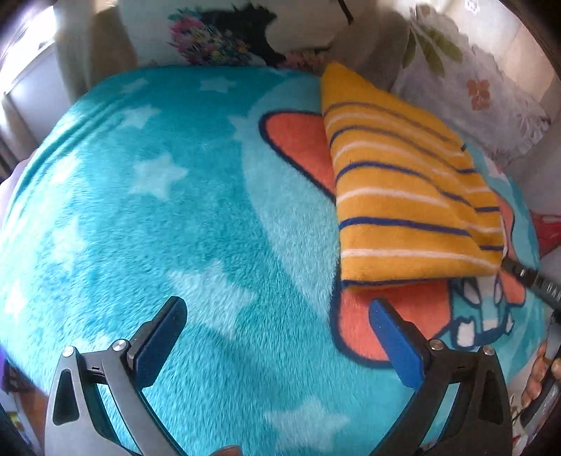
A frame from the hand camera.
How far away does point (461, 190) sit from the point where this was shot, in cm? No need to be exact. 15cm
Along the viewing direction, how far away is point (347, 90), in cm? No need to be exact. 19cm
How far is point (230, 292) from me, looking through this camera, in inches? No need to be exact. 5in
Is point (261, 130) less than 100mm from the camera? no
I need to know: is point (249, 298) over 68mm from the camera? yes
